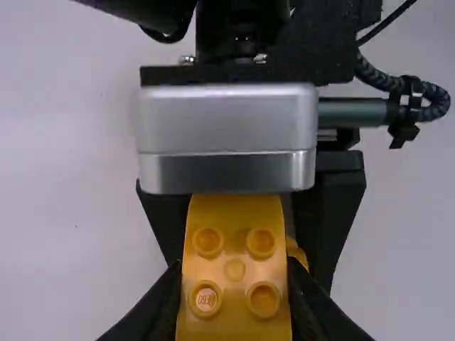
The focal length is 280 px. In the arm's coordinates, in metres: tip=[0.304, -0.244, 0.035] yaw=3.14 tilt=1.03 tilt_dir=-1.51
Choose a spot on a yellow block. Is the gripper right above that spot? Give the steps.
Yellow block: at (234, 270)
Spot straight below the gripper: (234, 273)
Error right in the picture ≈ 0.001 m
Error up in the picture ≈ -0.001 m
Picture right, in the arm's axes = (cos(yaw), sin(yaw)) = (cos(3.14), sin(3.14)) = (-1.000, 0.002)
Picture up, in the arm's axes = (-sin(yaw), cos(yaw)) = (-0.002, -1.000)
Move = error right × picture right + error up × picture up = 0.001 × (-1.000, 0.002) + (-0.001) × (-0.002, -1.000) = (-0.001, 0.001) m
Target = tip + move = (0.304, -0.244) + (-0.001, 0.001) = (0.303, -0.243) m
Distance to move = √((-0.001)² + 0.001²) = 0.001 m
Lined up (within 0.02 m)? 0.001 < 0.02, so yes
